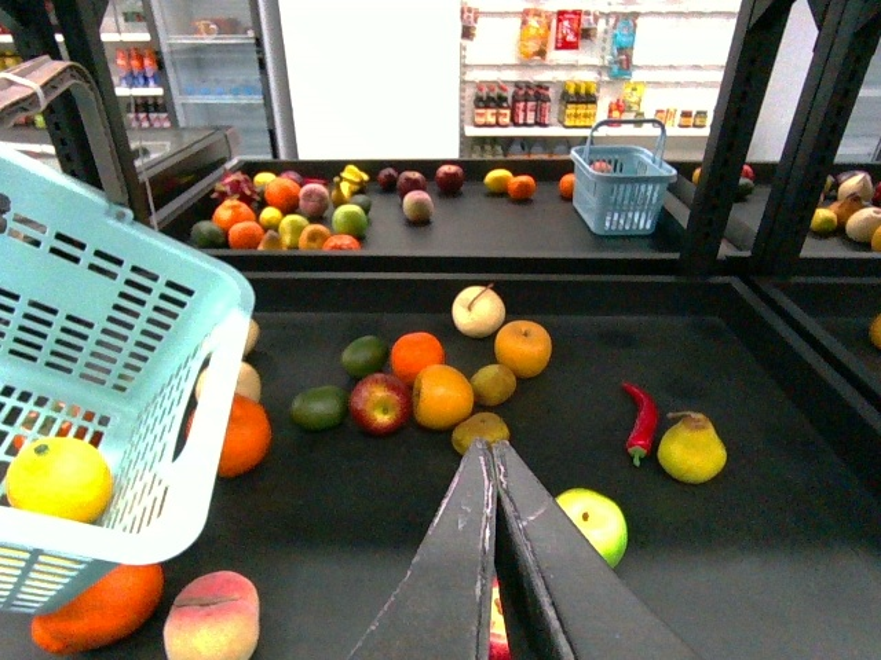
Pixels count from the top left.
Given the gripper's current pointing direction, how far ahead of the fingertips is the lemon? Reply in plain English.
It's 0.228 m.
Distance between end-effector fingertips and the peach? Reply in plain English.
Roughly 0.438 m.
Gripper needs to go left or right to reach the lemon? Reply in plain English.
It's left for the lemon.
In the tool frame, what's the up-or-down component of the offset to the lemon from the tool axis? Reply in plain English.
A correction of 0.231 m down.
